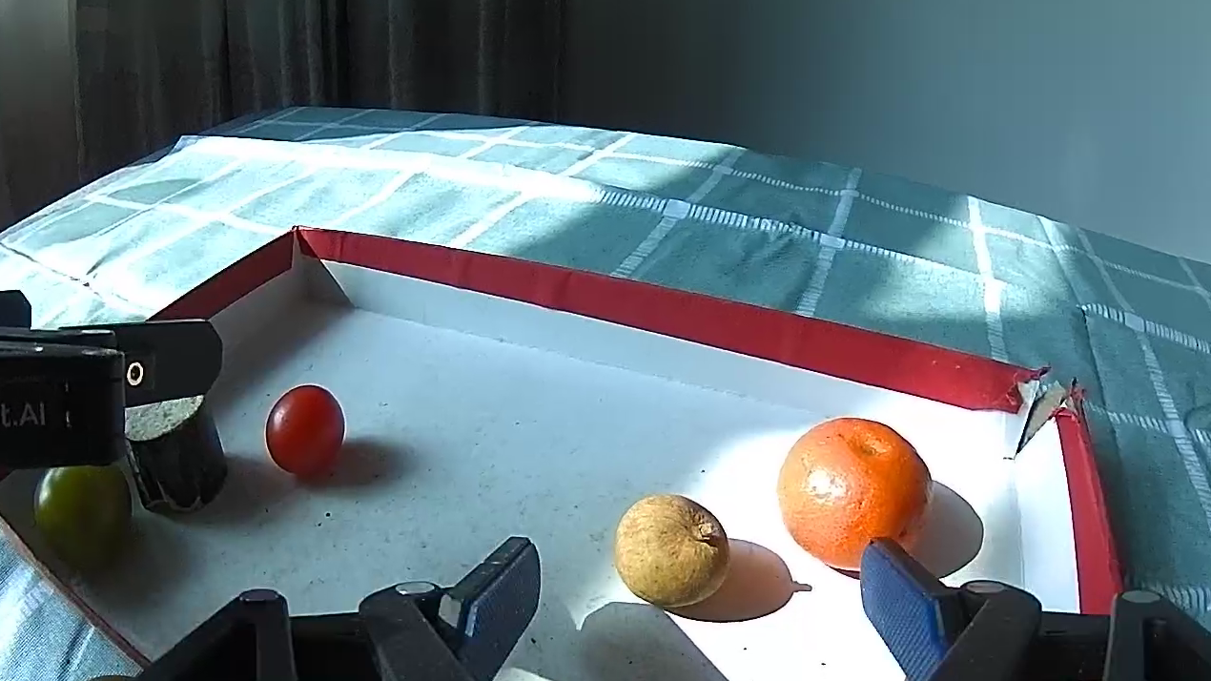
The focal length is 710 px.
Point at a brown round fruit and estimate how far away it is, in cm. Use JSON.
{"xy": [668, 543], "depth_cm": 17.2}
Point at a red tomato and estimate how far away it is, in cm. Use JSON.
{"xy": [303, 435], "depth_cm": 19.2}
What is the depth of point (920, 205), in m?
0.47
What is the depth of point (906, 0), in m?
0.89
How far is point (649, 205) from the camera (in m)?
0.40
